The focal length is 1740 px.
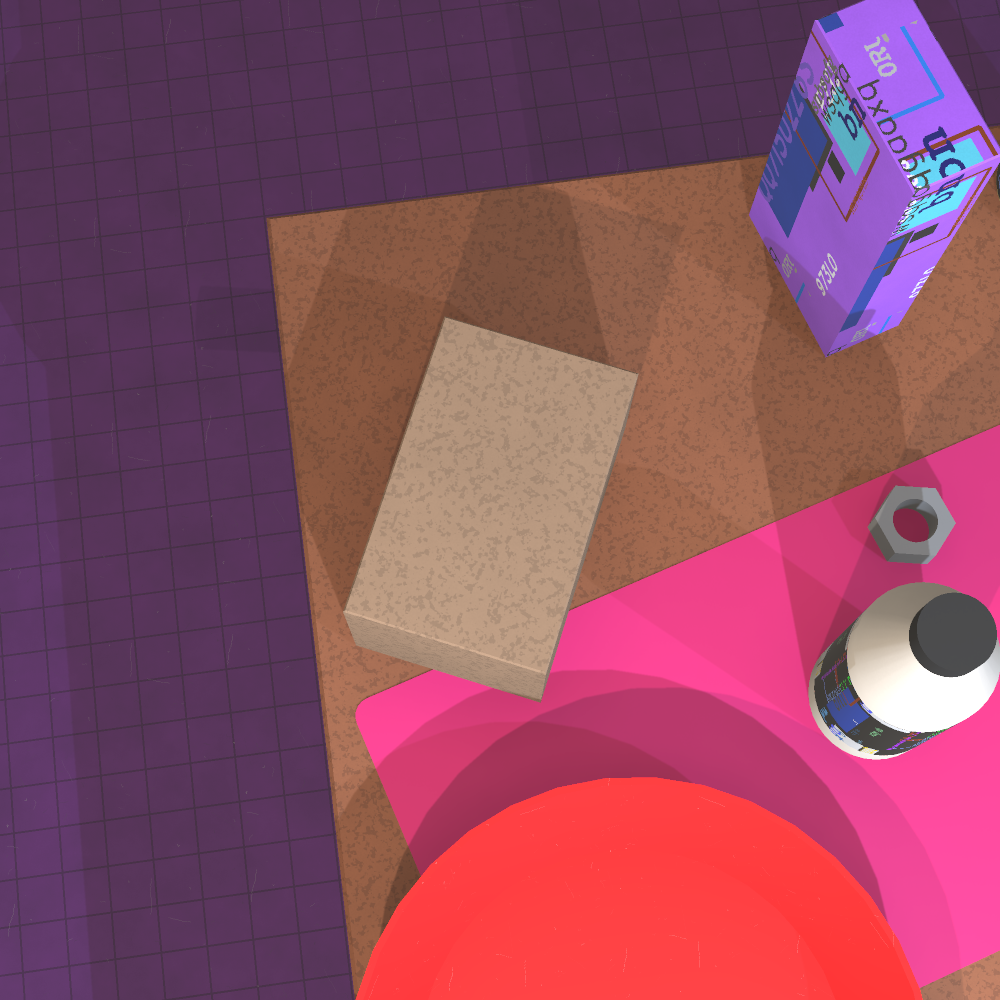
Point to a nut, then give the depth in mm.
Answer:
(918, 503), 806 mm

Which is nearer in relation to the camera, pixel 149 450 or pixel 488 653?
pixel 488 653

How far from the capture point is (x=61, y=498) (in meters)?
1.615

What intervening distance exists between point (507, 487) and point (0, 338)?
104.6cm

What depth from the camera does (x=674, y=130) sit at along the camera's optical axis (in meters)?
1.720

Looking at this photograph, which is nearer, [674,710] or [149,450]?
[674,710]

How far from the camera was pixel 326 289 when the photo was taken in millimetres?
845

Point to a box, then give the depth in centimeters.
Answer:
(869, 170), 69.3 centimeters

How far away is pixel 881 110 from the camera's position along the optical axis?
67.2 centimetres

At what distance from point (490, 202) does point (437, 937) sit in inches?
13.90

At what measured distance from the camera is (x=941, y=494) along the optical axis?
0.818 meters

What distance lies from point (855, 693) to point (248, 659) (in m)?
0.948

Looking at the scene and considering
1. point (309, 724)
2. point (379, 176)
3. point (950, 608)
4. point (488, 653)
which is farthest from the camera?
point (379, 176)

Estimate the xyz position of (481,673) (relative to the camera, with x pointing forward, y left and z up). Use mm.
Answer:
(764, 8, -76)

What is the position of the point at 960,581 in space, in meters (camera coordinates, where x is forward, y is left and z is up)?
(0.807, -0.214, -0.038)

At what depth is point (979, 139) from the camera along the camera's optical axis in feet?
2.193

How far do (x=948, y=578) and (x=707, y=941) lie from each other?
0.661 ft

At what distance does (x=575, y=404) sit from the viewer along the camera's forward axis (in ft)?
2.457

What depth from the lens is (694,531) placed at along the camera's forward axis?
0.813 meters
